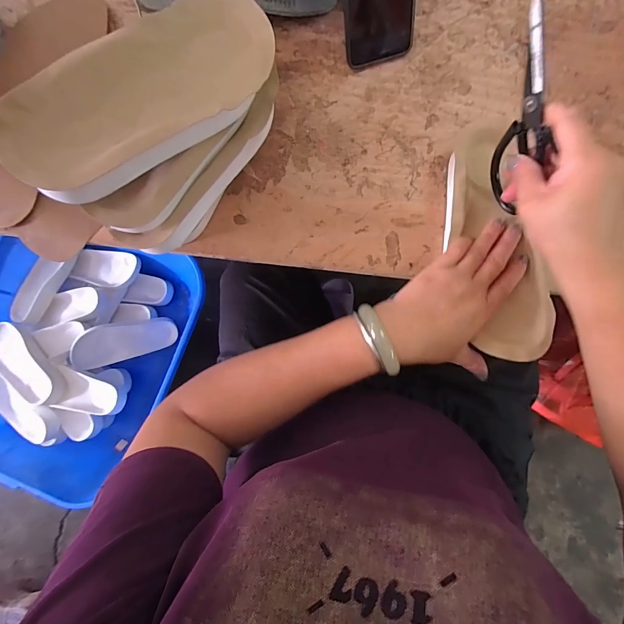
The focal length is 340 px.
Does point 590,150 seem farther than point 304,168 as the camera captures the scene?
No

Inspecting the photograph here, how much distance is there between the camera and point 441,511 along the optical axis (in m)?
0.21

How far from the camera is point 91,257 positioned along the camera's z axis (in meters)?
0.84

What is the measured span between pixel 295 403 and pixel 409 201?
0.839 ft

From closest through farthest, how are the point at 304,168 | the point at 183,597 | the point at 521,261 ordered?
the point at 183,597 → the point at 521,261 → the point at 304,168

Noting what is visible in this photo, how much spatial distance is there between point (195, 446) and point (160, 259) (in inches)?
26.56

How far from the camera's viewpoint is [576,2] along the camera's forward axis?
0.42 metres

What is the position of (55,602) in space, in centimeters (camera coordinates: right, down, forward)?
(-13.7, 15.5, 18.2)

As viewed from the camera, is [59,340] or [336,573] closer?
[336,573]

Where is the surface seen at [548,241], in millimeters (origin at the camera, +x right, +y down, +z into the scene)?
(191, -58, 284)

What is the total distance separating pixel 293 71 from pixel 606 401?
1.539 ft

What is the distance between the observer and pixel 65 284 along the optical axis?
0.85 m

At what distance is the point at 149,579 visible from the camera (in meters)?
0.19

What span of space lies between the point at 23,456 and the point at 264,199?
2.745 feet

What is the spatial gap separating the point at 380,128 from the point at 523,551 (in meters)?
0.41

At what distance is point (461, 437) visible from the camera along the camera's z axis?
39.1cm

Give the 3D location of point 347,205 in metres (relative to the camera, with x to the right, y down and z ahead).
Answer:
(0.039, -0.122, 0.390)

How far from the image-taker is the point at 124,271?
2.808 feet

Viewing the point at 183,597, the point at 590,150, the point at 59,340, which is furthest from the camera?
the point at 59,340

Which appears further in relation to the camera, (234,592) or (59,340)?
(59,340)

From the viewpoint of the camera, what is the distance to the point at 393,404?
1.359ft

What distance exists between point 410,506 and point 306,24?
520mm

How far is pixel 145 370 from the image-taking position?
872 millimetres
